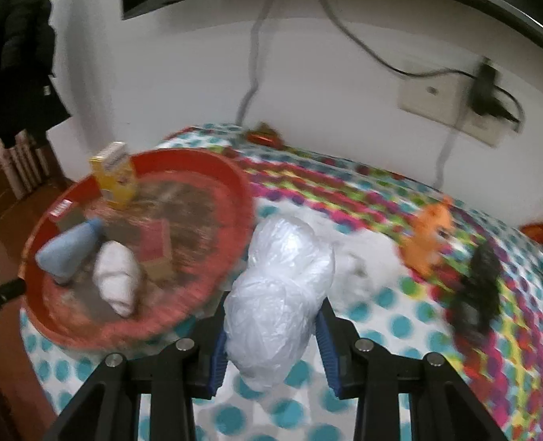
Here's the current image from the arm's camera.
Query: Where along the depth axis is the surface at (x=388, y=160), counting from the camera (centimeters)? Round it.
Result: From where the picture was taken, the surface at (x=388, y=160) is about 36 centimeters away.
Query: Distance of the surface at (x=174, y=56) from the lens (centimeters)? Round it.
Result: The distance from the camera to the surface at (x=174, y=56) is 42 centimeters.
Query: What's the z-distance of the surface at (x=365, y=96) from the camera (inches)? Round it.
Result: The distance between the lens and the surface at (x=365, y=96) is 13 inches.
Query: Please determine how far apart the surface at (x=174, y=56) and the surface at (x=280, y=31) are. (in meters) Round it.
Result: The surface at (x=280, y=31) lies at a distance from the surface at (x=174, y=56) of about 0.26 meters.
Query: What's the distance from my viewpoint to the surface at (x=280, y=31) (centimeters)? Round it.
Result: Relative to the camera, the surface at (x=280, y=31) sits at a depth of 31 centimeters.
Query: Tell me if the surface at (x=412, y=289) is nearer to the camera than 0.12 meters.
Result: no
